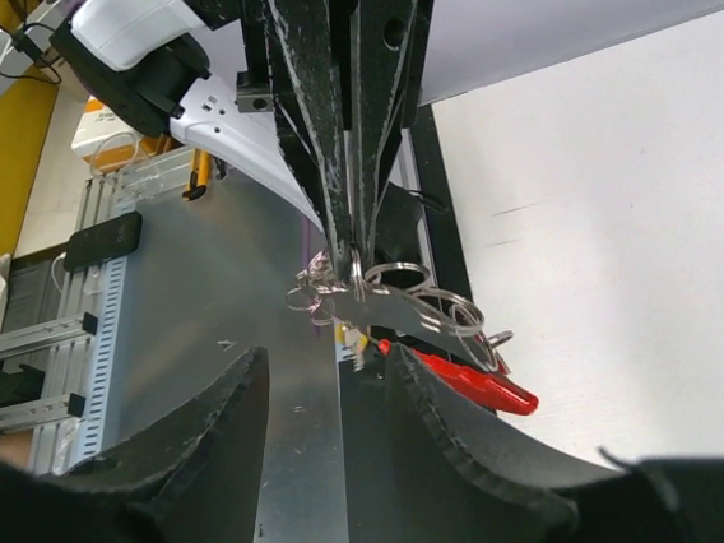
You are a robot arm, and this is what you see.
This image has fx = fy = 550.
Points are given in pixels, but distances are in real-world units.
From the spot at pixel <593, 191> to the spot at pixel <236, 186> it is 49.5 centimeters.
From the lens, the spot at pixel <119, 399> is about 72.0 centimeters away.
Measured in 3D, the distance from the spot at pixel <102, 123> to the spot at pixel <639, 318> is 118.9 centimeters.
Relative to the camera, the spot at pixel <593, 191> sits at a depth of 63.9 centimeters.
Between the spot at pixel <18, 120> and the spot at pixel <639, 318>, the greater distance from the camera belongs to the spot at pixel <18, 120>.
